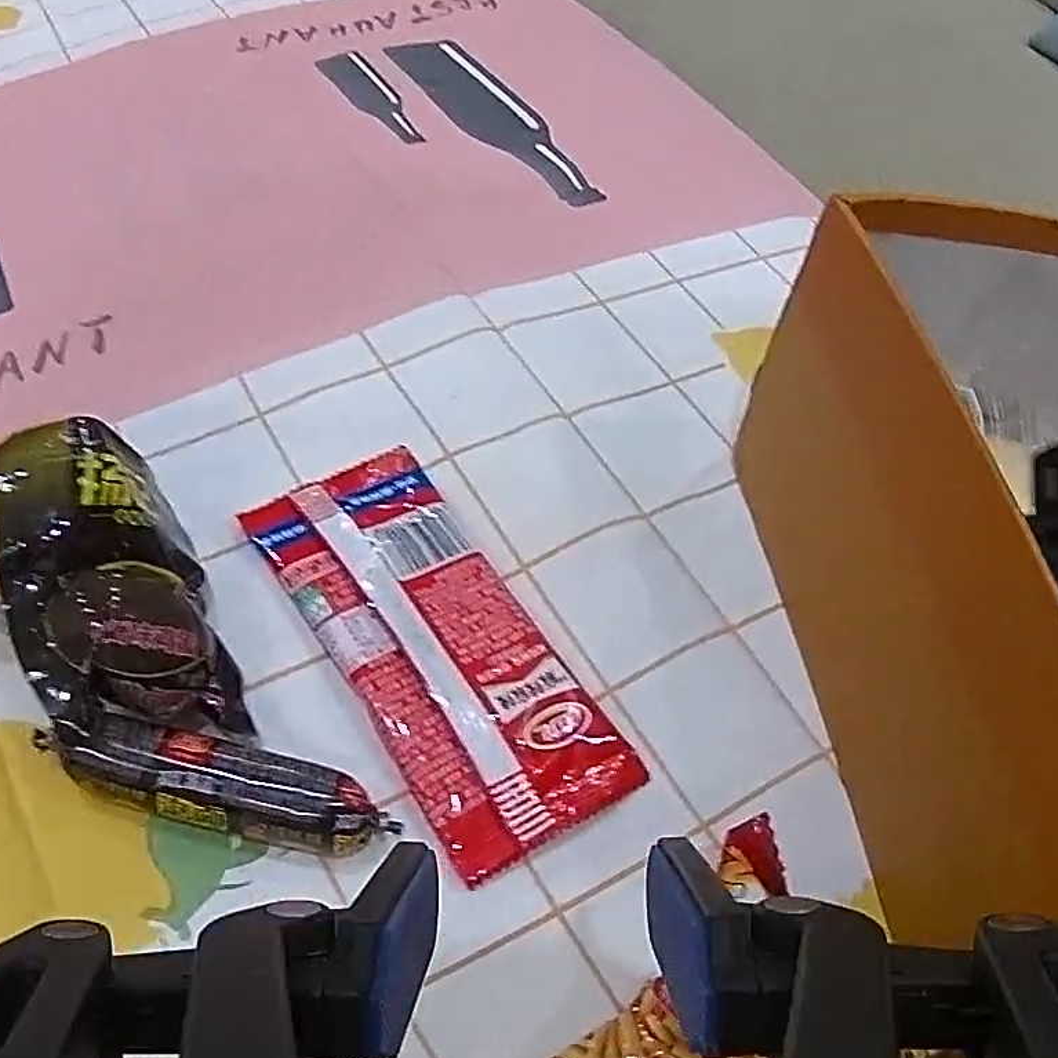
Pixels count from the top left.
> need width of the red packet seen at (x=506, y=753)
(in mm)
about 55 millimetres
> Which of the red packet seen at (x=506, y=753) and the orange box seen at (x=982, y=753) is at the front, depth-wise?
the orange box
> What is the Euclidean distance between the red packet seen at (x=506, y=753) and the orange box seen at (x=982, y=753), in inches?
about 4.9 inches
